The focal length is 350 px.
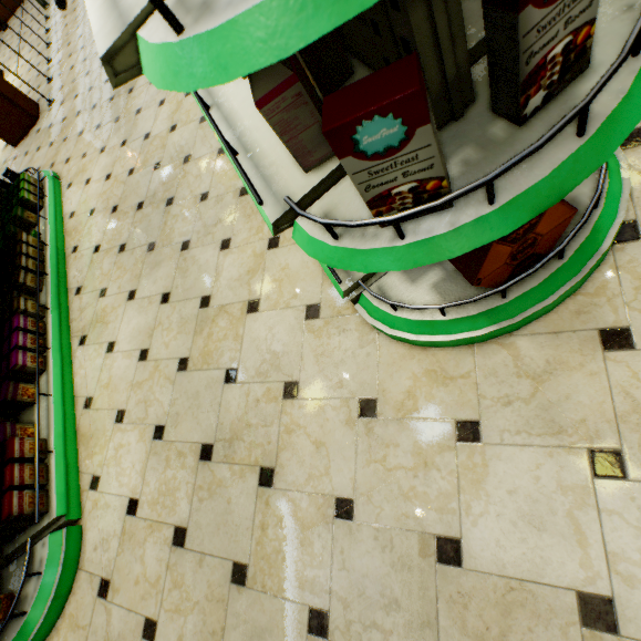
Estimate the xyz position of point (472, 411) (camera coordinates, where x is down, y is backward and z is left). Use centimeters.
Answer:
(37, -140, -61)

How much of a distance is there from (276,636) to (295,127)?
1.96 metres

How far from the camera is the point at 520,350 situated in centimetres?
140

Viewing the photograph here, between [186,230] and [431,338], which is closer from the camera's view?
[431,338]

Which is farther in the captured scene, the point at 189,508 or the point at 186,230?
the point at 186,230

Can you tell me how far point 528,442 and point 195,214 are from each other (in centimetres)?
271

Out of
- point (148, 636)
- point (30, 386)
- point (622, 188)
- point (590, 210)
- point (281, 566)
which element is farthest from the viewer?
point (30, 386)

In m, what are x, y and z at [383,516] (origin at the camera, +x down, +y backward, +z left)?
(0.81, -1.43, -0.26)

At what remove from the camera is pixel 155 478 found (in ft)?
6.91

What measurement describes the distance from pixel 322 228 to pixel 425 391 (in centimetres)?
85

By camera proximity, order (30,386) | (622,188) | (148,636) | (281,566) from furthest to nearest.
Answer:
(30,386) → (148,636) → (281,566) → (622,188)

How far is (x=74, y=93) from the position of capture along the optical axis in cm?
568

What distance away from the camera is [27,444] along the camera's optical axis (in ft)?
7.88

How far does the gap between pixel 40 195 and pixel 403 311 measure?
15.6ft

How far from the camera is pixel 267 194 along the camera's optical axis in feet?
4.30

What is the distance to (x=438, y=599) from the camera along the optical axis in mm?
1239

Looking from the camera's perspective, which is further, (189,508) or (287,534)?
(189,508)

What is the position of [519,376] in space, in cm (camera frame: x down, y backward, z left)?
(22, -136, -78)

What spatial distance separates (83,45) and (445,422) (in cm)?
854

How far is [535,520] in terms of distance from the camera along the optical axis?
119 cm

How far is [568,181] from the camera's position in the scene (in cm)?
84

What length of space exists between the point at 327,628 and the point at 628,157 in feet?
7.46

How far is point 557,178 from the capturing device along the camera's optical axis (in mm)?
836
